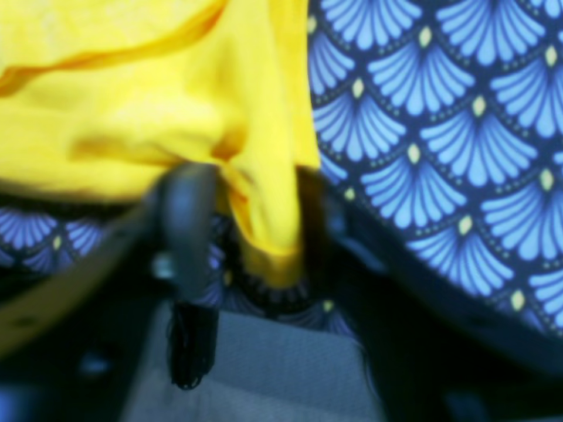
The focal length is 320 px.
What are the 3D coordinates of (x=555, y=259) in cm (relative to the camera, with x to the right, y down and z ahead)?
(8.6, 1.6, 10.9)

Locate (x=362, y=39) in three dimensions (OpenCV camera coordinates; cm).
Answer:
(2.7, -5.8, 11.1)

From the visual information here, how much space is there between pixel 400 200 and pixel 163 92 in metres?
0.088

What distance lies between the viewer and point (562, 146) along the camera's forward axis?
0.108 m

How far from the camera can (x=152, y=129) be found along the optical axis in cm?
10.2

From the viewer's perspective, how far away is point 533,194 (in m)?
0.109

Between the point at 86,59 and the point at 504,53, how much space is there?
0.138 meters

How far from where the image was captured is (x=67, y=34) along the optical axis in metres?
0.103

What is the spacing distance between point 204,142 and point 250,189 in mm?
23

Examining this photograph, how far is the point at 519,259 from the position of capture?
110mm

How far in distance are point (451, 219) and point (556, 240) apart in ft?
0.105

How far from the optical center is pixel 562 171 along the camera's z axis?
10.8cm

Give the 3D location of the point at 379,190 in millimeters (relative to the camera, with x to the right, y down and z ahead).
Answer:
(33, -7, 112)

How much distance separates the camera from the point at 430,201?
0.111 m

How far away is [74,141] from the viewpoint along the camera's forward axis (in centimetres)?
10.5

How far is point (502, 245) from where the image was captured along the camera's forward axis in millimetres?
110

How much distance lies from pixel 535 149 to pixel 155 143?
122 mm

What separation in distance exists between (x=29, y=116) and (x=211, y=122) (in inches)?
2.60
